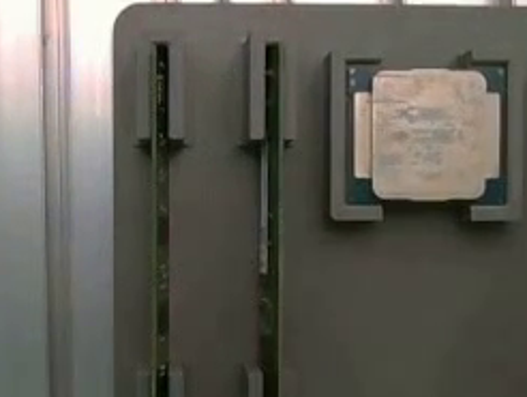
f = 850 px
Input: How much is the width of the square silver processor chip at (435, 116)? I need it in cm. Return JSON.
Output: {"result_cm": 4.3}
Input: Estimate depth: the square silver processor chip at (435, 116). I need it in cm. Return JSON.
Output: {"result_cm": 27.9}
